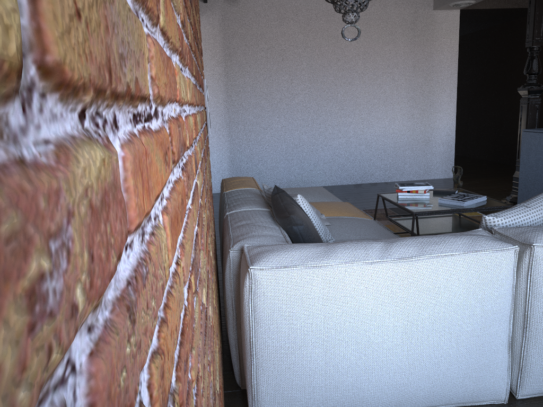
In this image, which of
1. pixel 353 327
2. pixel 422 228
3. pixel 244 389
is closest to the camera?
pixel 353 327

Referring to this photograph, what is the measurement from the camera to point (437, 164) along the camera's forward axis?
7.11m

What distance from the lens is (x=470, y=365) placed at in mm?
1771

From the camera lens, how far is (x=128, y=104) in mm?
250

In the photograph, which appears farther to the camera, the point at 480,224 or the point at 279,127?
the point at 279,127

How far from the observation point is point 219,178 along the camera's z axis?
22.2ft

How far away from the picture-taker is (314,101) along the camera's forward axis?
6.70 metres

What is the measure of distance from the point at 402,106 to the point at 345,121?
0.88 meters

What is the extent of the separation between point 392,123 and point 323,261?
5630 mm

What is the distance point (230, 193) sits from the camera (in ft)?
10.4

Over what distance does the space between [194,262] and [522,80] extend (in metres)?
8.53

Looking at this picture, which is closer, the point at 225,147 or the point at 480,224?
the point at 480,224

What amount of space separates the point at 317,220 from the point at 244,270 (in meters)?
0.97

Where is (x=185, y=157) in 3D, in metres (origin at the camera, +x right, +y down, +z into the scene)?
(-0.13, -0.07, 0.68)

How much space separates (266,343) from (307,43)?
560 cm

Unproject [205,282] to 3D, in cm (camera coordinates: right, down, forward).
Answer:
(-14, 15, 96)

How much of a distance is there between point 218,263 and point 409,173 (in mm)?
4298

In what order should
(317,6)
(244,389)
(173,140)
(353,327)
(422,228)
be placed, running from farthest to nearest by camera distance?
1. (317,6)
2. (422,228)
3. (244,389)
4. (353,327)
5. (173,140)

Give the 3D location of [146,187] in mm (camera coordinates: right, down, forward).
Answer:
(-72, -11, 272)

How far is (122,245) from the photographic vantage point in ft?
0.65

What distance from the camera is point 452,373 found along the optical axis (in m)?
1.76

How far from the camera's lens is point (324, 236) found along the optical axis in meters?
2.62

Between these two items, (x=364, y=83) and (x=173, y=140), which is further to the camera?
(x=364, y=83)
